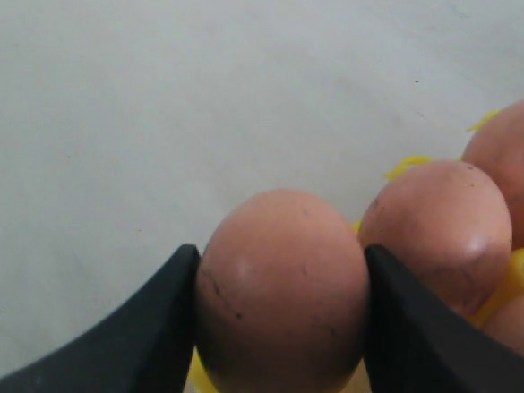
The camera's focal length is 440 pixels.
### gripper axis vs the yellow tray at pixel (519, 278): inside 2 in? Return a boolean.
false

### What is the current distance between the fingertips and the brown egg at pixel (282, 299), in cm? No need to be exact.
That's about 3 cm.

